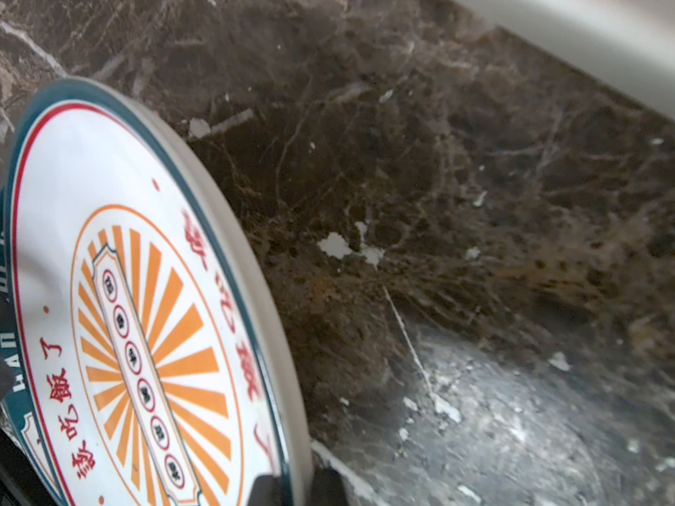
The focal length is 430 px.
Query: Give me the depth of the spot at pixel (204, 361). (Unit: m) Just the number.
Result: 0.118
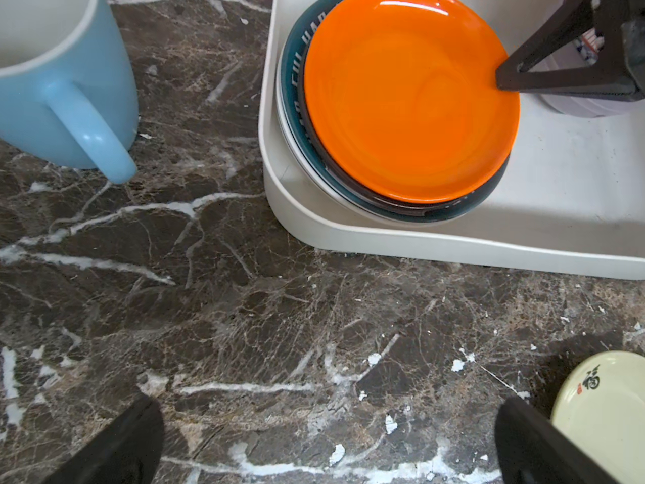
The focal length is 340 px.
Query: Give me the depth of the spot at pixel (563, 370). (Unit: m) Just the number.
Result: 0.268
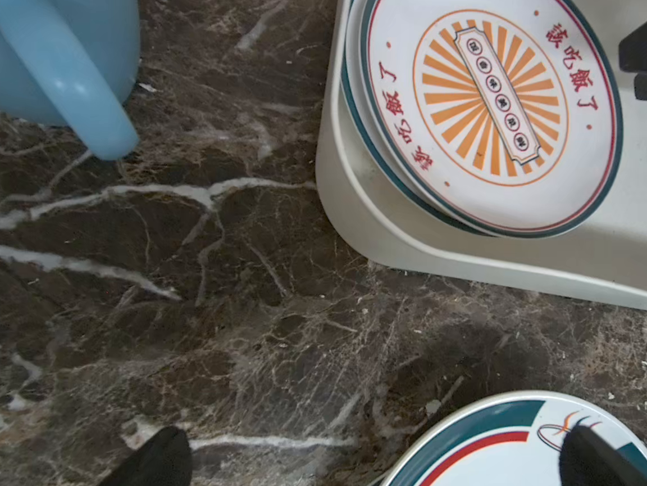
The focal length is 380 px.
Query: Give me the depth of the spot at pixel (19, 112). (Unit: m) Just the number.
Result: 0.165
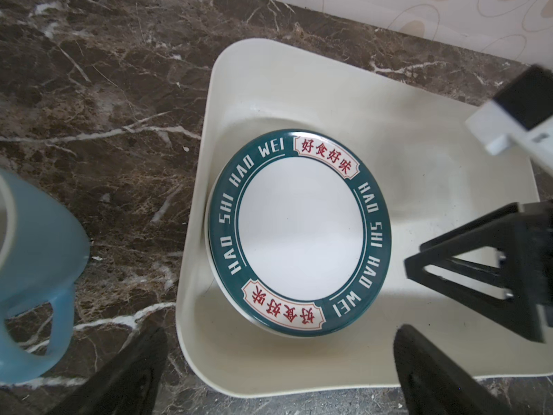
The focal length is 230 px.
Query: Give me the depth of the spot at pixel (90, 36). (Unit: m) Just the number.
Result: 0.244
